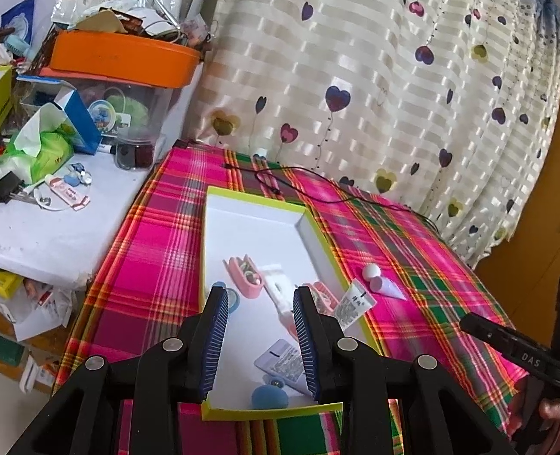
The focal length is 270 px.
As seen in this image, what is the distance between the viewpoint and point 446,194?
0.84 metres

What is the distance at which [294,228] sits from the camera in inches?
15.79

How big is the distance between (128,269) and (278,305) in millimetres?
151

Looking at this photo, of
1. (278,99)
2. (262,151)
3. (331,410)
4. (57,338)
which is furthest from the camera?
(262,151)

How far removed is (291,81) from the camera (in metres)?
0.57

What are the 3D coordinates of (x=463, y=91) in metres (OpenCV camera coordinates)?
(0.635, -0.457, 0.660)

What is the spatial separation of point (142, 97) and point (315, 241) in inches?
15.08

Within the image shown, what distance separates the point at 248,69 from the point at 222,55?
2.50 inches

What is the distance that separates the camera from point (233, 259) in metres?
0.27

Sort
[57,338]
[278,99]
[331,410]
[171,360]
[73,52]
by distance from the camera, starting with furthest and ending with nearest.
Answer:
[278,99] > [57,338] > [73,52] > [331,410] > [171,360]

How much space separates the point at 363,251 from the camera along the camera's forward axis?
1.393 feet

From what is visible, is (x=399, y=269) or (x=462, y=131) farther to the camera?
(x=462, y=131)

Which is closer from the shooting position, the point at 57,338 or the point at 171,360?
the point at 171,360

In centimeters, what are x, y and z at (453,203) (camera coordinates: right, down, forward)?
(69.6, -9.4, 89.6)

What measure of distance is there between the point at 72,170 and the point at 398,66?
801 mm

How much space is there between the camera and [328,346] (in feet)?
0.26

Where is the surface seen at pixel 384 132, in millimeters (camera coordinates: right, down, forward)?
(305, -272, 690)

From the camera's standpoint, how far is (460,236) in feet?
3.20

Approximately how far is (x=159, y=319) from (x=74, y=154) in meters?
0.38

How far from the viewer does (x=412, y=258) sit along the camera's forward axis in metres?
0.48

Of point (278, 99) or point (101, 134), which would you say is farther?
point (278, 99)

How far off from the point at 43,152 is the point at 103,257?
0.699ft

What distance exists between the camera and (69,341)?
14.1 centimetres
